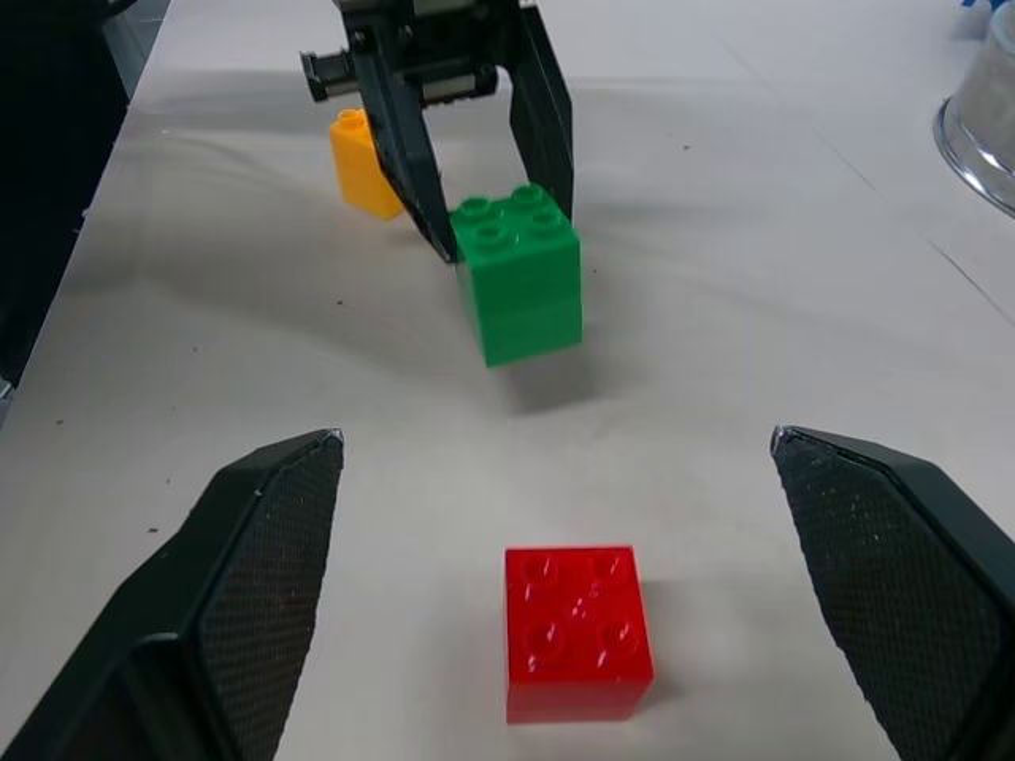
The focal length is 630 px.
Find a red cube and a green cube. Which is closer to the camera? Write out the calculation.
Red cube: pixel (579, 657), depth ~ 12.7 cm
Green cube: pixel (519, 246), depth ~ 16.9 cm
Compare the depths: 12.7 < 16.9
Closer: red cube
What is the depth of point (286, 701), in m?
0.077
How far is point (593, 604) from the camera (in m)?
0.134
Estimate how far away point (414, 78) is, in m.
0.205
